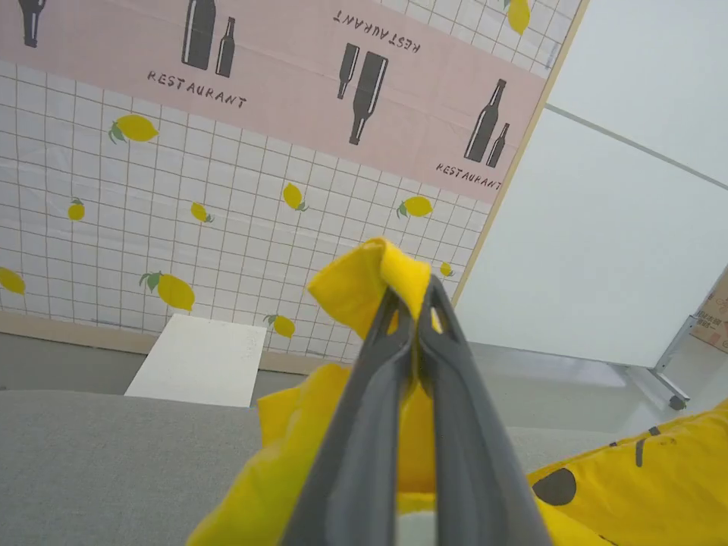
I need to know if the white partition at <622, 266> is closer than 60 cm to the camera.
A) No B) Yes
A
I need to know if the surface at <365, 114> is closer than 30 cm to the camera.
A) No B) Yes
A
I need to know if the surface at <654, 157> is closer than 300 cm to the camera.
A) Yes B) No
A
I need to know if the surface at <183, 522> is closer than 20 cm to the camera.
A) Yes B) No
B
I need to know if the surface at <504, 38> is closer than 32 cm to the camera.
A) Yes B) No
B
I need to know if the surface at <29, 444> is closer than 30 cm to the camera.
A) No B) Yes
A
